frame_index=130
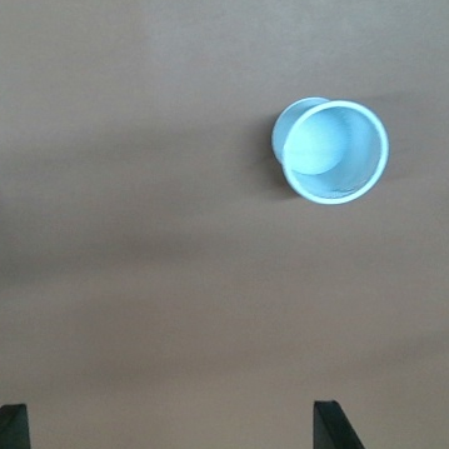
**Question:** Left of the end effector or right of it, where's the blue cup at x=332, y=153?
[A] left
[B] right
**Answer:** [B] right

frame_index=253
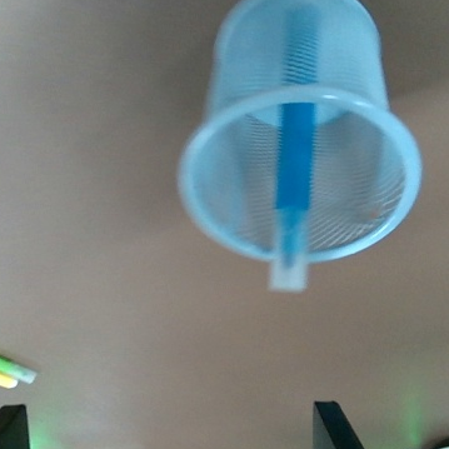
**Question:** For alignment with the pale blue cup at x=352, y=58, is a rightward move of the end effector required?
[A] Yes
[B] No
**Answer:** [A] Yes

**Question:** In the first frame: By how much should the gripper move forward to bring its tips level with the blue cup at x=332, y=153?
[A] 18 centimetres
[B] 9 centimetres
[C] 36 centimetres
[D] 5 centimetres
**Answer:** [C] 36 centimetres

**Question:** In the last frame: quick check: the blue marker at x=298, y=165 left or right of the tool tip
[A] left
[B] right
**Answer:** [B] right

